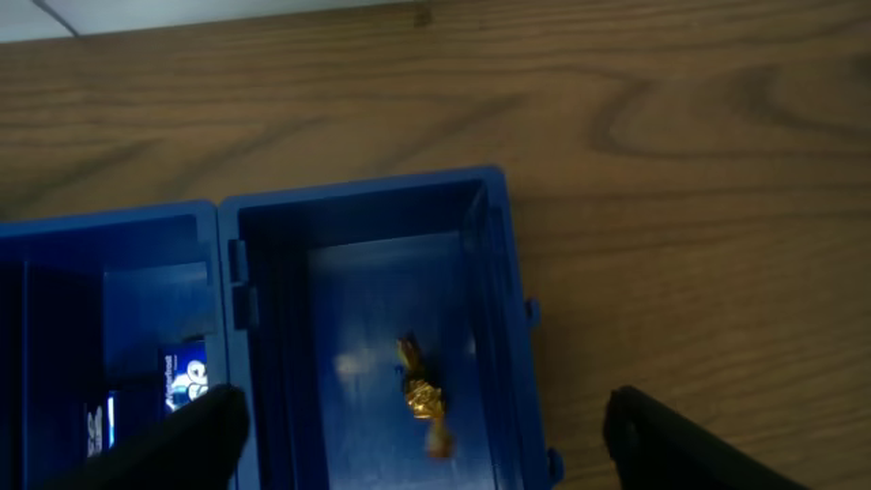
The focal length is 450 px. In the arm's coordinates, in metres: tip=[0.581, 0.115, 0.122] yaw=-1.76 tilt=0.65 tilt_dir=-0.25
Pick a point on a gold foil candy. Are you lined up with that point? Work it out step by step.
Gold foil candy: at (418, 395)
Where the gripper would land if lowered vertically: (423, 346)
Offset right in the picture: about -0.003 m
Offset up in the picture: about -0.021 m
Picture right, in the arm's axes = (cos(yaw), sin(yaw)) = (cos(-1.76), sin(-1.76)) = (-0.188, -0.982)
Picture up, in the arm's axes = (-sin(yaw), cos(yaw)) = (0.982, -0.188)
Move = offset right * picture right + offset up * picture up = -0.003 * (-0.188, -0.982) + (-0.021) * (0.982, -0.188) = (-0.020, 0.007) m
Target = tip + move = (0.581, 0.115) + (-0.020, 0.007) = (0.561, 0.122) m
Distance to move = sqrt((-0.020)^2 + 0.007^2) = 0.021 m
Lined up (within 0.02 m)? 0.021 >= 0.02, so no
